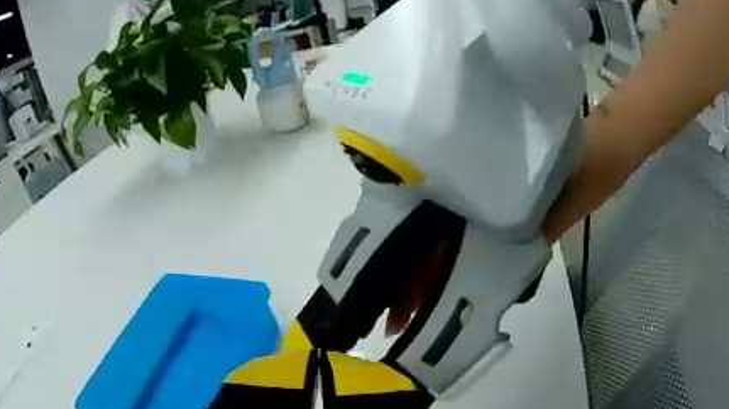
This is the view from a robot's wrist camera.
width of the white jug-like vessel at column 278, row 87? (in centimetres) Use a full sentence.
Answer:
The white jug-like vessel at column 278, row 87 has a width of 8.7 cm.
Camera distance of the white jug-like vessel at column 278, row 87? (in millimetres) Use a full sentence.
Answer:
Measured from the camera, the white jug-like vessel at column 278, row 87 is 678 mm away.
